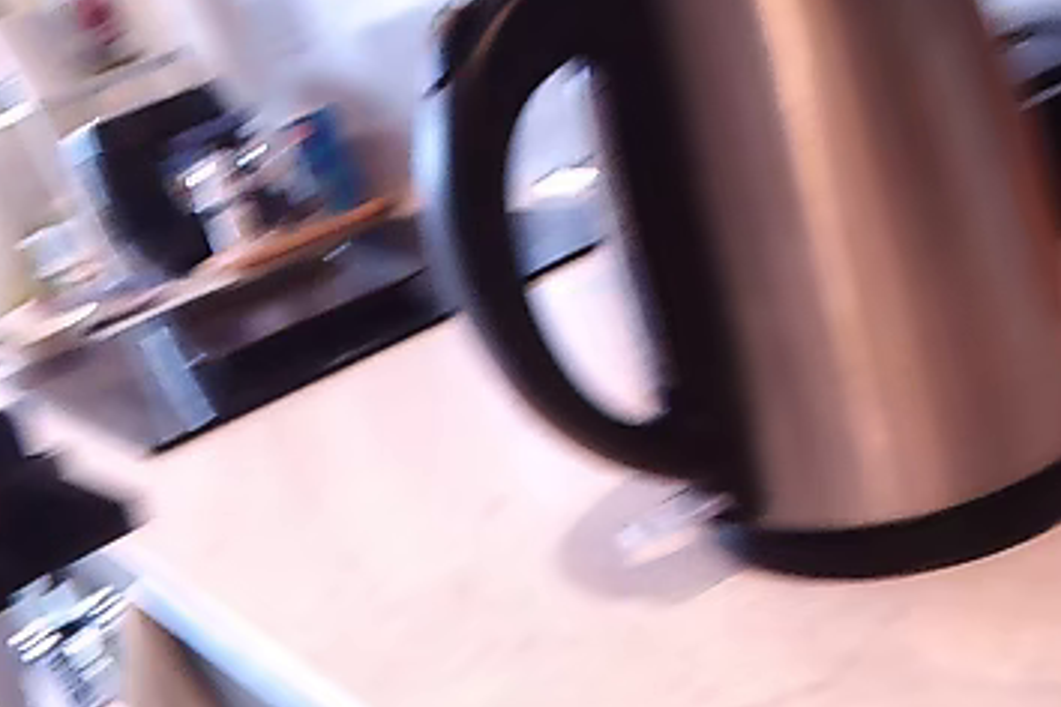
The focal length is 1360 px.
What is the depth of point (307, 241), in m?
1.785
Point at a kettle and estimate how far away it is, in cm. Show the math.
Pixel: (822, 187)
Endpoints: (478, 328), (1036, 116)
Apparent span = √((1036 - 478)² + (328 - 116)²) = 597 px
Physical span ≈ 20.4 cm
Depth = focal length · physical span / apparent span = 1360 · 20.4 / 597 = 46.5 cm
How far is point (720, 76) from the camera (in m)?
0.436
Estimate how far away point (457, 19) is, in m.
0.432
